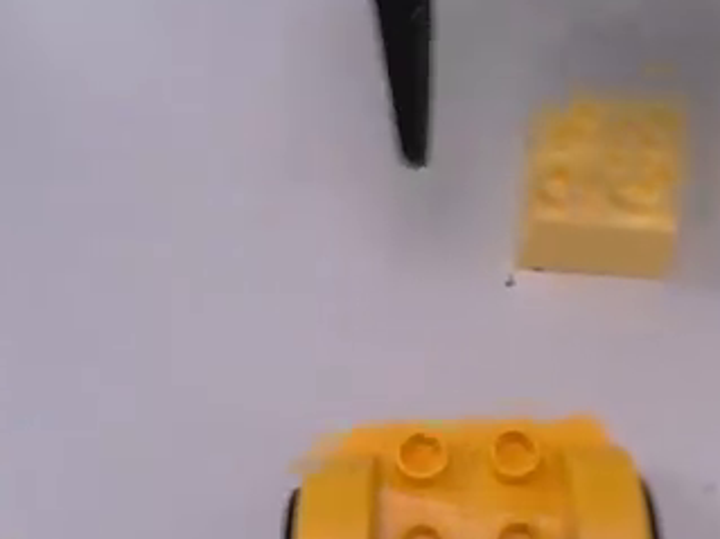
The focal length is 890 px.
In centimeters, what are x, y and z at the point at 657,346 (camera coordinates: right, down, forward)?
(6.3, 1.6, 18.2)

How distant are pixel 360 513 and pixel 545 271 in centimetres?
7.9

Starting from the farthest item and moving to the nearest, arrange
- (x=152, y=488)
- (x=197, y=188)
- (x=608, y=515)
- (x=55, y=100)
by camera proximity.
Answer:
1. (x=55, y=100)
2. (x=197, y=188)
3. (x=152, y=488)
4. (x=608, y=515)

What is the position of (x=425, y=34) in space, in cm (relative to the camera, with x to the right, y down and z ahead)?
(1.2, -4.2, 15.8)

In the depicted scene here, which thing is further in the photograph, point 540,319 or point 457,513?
point 540,319

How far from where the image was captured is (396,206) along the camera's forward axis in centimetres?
20.9

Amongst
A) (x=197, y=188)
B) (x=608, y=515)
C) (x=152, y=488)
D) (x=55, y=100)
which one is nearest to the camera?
(x=608, y=515)

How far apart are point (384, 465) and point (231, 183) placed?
0.302 feet

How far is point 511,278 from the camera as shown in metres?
0.195

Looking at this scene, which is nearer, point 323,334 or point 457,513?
point 457,513

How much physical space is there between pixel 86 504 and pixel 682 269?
13.3 centimetres

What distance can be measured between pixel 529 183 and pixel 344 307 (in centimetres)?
4.8

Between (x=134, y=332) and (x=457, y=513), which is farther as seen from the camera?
(x=134, y=332)

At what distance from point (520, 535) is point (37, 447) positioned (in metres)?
0.100

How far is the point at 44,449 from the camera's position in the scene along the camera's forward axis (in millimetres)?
185

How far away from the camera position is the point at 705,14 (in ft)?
0.771

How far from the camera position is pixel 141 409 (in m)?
0.188

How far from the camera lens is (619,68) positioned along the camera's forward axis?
0.227 metres

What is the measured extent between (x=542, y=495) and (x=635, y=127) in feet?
0.290

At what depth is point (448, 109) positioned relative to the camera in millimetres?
224

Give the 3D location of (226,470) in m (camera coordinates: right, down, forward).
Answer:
(-0.026, 0.040, 0.179)

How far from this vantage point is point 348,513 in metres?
0.139

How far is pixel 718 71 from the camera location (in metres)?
0.223
